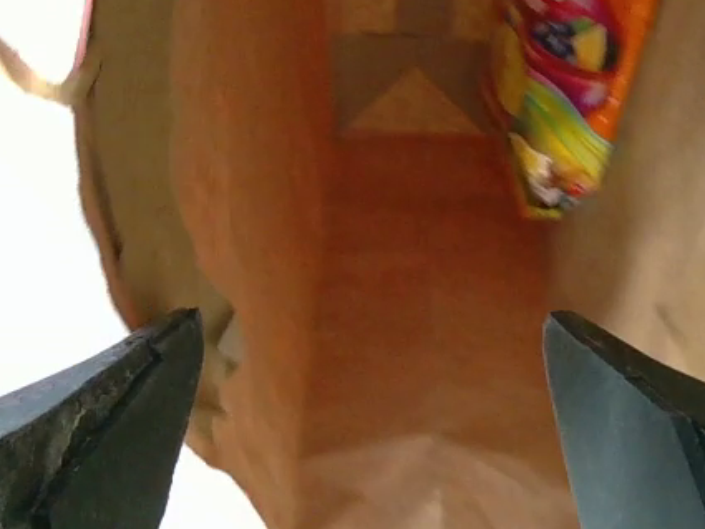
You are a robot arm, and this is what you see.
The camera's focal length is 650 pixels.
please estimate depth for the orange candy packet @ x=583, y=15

around 24.0 centimeters

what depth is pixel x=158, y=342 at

around 12.3 centimeters

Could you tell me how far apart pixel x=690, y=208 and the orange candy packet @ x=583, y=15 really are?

around 9.4 centimeters

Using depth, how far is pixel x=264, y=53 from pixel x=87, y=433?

around 15.5 centimeters

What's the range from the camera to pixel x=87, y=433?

around 9.4 centimeters

